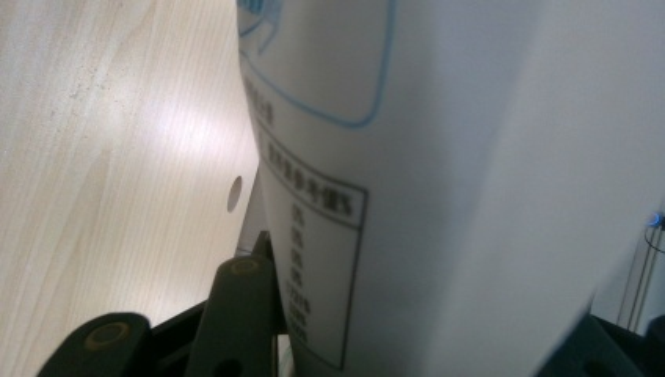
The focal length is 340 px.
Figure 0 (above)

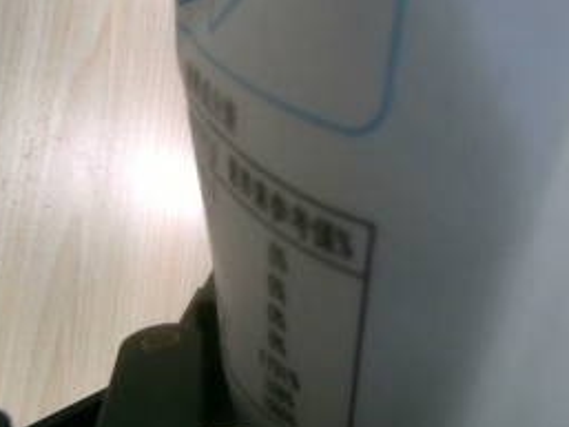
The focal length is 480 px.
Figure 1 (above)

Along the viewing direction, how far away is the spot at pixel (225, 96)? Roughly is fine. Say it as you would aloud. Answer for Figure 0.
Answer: thirty-two centimetres
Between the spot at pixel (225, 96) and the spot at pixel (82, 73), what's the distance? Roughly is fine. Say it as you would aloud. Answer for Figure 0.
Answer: seventeen centimetres
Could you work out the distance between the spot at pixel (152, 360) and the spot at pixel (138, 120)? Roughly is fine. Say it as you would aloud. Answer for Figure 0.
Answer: seventeen centimetres
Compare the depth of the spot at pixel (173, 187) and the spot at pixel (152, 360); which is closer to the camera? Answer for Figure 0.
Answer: the spot at pixel (152, 360)
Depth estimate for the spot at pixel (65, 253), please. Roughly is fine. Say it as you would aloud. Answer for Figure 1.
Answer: nineteen centimetres
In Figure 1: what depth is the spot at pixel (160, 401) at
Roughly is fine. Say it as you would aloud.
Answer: six centimetres
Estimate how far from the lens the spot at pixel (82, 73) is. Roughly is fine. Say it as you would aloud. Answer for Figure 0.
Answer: fifteen centimetres
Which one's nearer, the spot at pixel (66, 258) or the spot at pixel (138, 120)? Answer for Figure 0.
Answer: the spot at pixel (66, 258)
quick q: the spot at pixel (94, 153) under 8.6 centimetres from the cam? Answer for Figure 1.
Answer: no
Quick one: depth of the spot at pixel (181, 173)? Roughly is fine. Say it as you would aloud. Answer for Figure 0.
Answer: twenty-six centimetres
